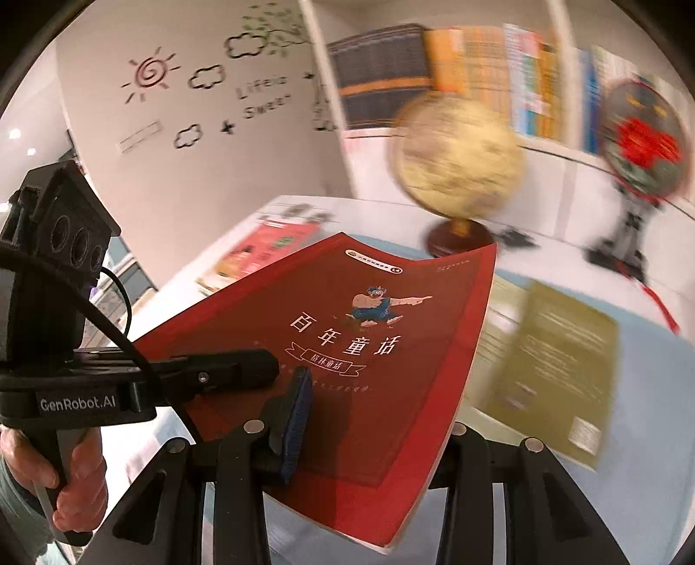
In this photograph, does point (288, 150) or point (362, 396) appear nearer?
point (362, 396)

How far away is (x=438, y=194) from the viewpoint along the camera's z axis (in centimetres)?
30.2

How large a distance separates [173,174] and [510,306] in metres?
1.56

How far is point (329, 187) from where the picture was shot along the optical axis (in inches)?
80.48

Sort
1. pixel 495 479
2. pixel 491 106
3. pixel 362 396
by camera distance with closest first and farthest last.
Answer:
1. pixel 495 479
2. pixel 362 396
3. pixel 491 106

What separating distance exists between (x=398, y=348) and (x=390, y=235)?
40.4 centimetres

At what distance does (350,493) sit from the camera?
67mm

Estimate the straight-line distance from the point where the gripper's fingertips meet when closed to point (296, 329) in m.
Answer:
0.05

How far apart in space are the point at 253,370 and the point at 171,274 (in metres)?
1.54

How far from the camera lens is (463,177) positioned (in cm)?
26.5

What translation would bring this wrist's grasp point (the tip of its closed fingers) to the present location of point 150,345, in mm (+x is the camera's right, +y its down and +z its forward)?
(-124, -14, 1)

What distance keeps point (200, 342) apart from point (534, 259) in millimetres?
471

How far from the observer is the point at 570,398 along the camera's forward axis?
0.20 m

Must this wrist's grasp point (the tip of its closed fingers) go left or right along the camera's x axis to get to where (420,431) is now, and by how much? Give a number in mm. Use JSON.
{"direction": "right", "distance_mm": 22}

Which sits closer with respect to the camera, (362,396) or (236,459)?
(236,459)

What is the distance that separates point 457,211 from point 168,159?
146.4cm

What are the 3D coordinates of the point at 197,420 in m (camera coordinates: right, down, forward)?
(-0.070, 0.051, 0.101)

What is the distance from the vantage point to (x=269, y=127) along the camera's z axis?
140.3 centimetres

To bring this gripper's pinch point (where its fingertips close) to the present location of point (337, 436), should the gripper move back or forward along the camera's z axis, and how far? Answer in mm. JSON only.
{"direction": "back", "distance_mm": 39}

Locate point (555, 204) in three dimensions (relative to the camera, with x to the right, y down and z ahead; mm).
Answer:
(370, -189, 351)

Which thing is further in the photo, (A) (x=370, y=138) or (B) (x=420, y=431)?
(A) (x=370, y=138)

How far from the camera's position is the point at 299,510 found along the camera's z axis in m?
0.06

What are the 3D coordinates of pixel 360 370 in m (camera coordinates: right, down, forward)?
(0.005, 0.029, 0.123)

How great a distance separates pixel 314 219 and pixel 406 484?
0.62m

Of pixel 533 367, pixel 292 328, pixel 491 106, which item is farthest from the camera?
pixel 491 106

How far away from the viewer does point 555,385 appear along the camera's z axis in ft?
0.71

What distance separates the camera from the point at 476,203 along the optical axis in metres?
0.29
